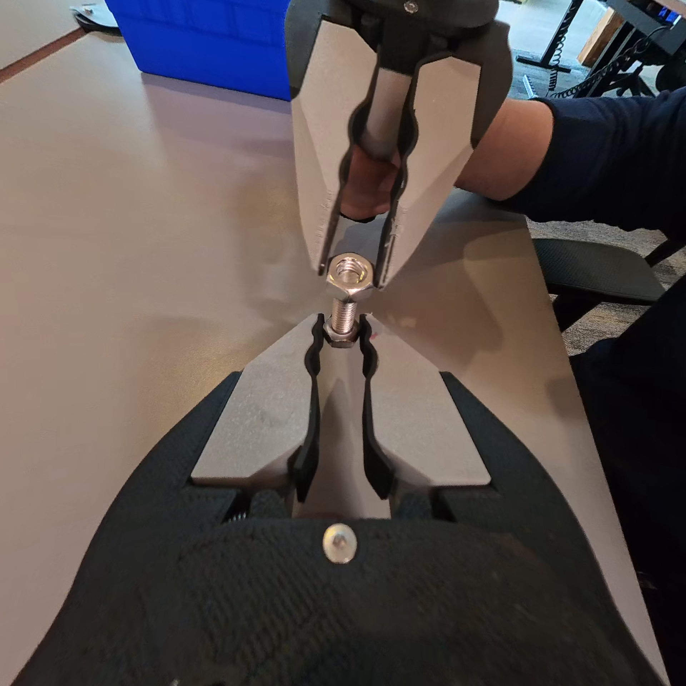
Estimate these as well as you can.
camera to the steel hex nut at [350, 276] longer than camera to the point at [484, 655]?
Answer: Yes.
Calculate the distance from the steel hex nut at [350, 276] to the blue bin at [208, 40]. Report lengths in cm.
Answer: 41 cm.
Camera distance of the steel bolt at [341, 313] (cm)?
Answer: 11 cm.
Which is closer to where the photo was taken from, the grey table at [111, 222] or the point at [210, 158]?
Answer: The grey table at [111, 222].
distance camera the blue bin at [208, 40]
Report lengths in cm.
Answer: 32 cm.
